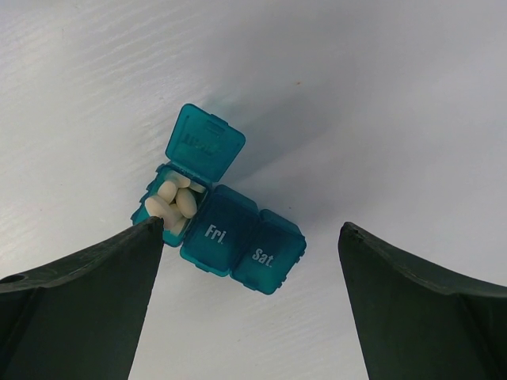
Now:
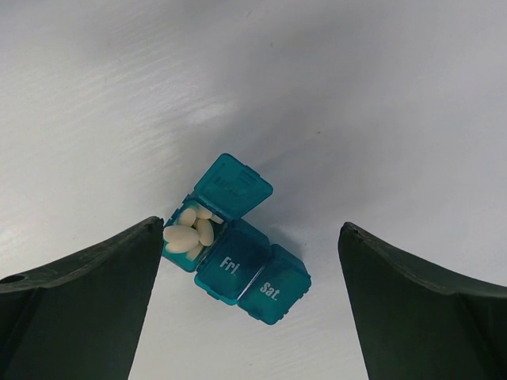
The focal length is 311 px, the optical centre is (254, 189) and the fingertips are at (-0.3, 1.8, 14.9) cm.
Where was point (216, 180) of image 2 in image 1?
[185, 138]
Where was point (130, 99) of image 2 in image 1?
[92, 52]
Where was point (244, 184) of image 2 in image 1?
[214, 138]
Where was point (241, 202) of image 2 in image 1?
[216, 160]
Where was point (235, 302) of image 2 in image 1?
[227, 273]
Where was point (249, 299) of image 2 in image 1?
[242, 269]
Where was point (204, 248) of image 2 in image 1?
[188, 221]
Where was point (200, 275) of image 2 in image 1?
[186, 248]
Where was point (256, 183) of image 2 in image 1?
[226, 133]
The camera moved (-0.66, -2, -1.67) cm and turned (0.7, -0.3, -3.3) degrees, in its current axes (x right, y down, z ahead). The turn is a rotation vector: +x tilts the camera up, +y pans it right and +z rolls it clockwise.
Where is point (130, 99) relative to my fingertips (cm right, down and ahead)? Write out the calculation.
In image 1: (92, 52)
Lens distortion: small
With the camera's turn undone = (92, 52) rotated by (-0.7, 0.3, 3.3) degrees = (103, 48)
Shift in y = 48 - 99 = -51 px
Pixels from centre = 48 - 189 = -141 px
Depth = (focal length × move down - pixels from centre × move ahead) / shift = (311 × (-2) - (-141) × (-1.67)) / (-51) = (-622 - 235.47) / (-51) = -857.47 / (-51) = 16.8 cm
Right of the camera = (x - centre x) × depth / focal length = (130 - 254) × 16.8 / 311 = -6.7 cm
Down from the camera = (y - centre y) × depth / focal length = (99 - 189) × 16.8 / 311 = -4.9 cm
From the fingertips = (right, down, depth) - fingertips = (-6.7, -4.9, 16.8) - (-0.3, 1.8, 14.9) = (-6.4, -6.7, 1.9) cm
Would the fingertips close on that exact spot? no
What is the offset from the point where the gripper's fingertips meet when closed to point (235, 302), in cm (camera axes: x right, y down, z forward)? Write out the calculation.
In image 1: (227, 273)
Lens distortion: small
With the camera's turn undone = (227, 273) rotated by (-0.7, 0.3, 3.3) degrees = (224, 275)
Shift in y = 275 - 302 = -27 px
Pixels from centre = 275 - 189 = 86 px
Depth = (focal length × move down - pixels from centre × move ahead) / shift = (311 × (-2) - 86 × (-1.67)) / (-27) = (-622 - (-143.62)) / (-27) = -478.38 / (-27) = 17.7 cm
Right of the camera = (x - centre x) × depth / focal length = (235 - 254) × 17.7 / 311 = -1.1 cm
Down from the camera = (y - centre y) × depth / focal length = (302 - 189) × 17.7 / 311 = 6.4 cm
From the fingertips = (right, down, depth) - fingertips = (-1.1, 6.4, 17.7) - (-0.3, 1.8, 14.9) = (-0.8, 4.6, 2.8) cm
Would the fingertips close on that exact spot? no
